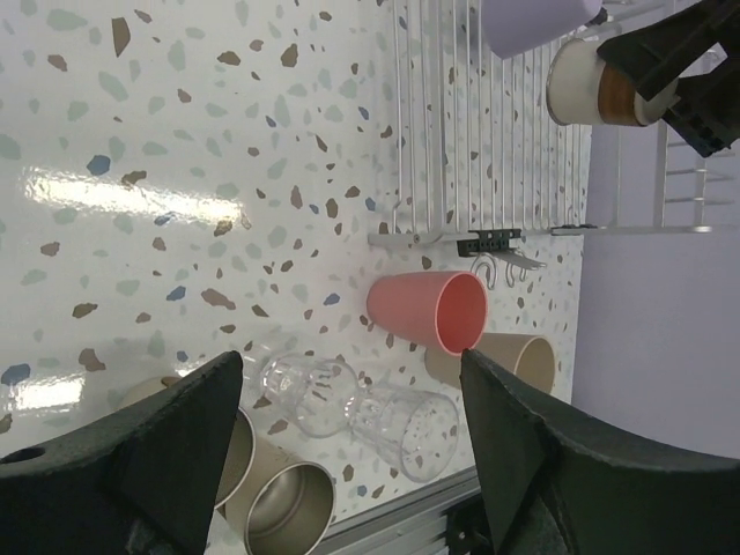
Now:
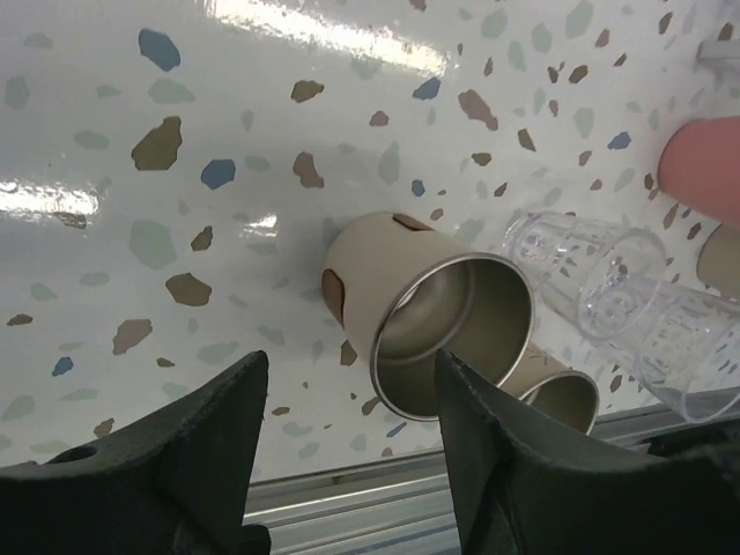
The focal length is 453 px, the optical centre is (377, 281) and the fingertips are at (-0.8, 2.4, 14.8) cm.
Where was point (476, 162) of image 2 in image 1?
[224, 331]
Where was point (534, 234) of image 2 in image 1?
[278, 371]
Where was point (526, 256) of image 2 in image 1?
[273, 388]
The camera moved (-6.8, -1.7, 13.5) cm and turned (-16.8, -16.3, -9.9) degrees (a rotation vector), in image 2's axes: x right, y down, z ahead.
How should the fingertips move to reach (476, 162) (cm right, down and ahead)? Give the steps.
Same point in image 1: (224, 331)
Lens distortion: small
With the camera's turn undone = (224, 331) rotated by (16.8, 16.3, 9.9) degrees = (363, 182)
Parallax in x = 363 − 476 = -113 px
Pixels from centre = 363 − 377 = -14 px
Depth = (focal length × move right − pixels from centre × move ahead) / parallax = (453 × (-6.8) − (-14) × 13.5) / (-113) = (-3080.4 − (-189)) / (-113) = -2891.4 / (-113) = 25.6 cm
Right of the camera = (x − centre x) × depth / focal length = (476 − 377) × 25.6 / 453 = 5.6 cm
Down from the camera = (y − centre y) × depth / focal length = (162 − 281) × 25.6 / 453 = -6.7 cm
Offset = (right, down, depth) − fingertips = (5.6, -6.7, 25.6) − (-0.8, 2.4, 14.8) = (6.4, -9.1, 10.8) cm
Between the fingers? no
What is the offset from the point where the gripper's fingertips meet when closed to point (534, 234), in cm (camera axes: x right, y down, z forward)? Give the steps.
Same point in image 1: (278, 371)
Lens distortion: small
With the camera's turn undone = (278, 371) rotated by (16.8, 16.3, 9.9) degrees = (407, 229)
Parallax in x = 407 − 534 = -127 px
Pixels from centre = 407 − 377 = 30 px
Depth = (focal length × move right − pixels from centre × move ahead) / parallax = (453 × (-6.8) − 30 × 13.5) / (-127) = (-3080.4 − 405) / (-127) = -3485.4 / (-127) = 27.4 cm
Right of the camera = (x − centre x) × depth / focal length = (534 − 377) × 27.4 / 453 = 9.5 cm
Down from the camera = (y − centre y) × depth / focal length = (234 − 281) × 27.4 / 453 = -2.8 cm
Offset = (right, down, depth) − fingertips = (9.5, -2.8, 27.4) − (-0.8, 2.4, 14.8) = (10.3, -5.2, 12.6) cm
Between the fingers? no
